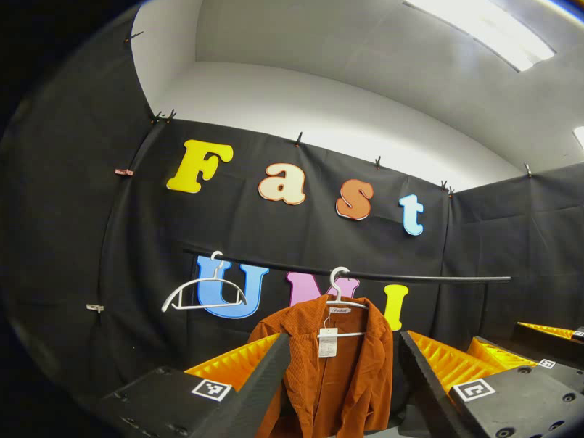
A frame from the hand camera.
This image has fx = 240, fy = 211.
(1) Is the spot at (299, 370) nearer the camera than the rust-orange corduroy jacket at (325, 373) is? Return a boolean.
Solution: true
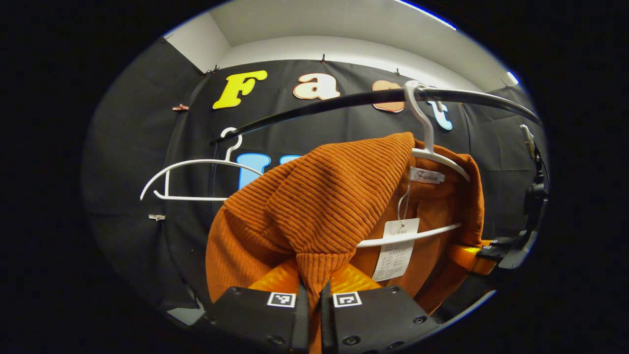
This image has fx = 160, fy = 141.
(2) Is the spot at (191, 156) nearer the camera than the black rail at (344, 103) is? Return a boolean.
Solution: false
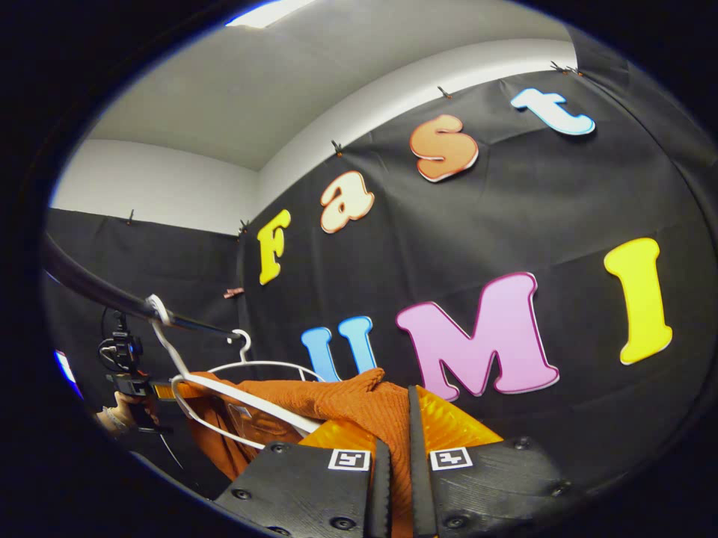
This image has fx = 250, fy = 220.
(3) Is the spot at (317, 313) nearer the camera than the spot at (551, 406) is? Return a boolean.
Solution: false
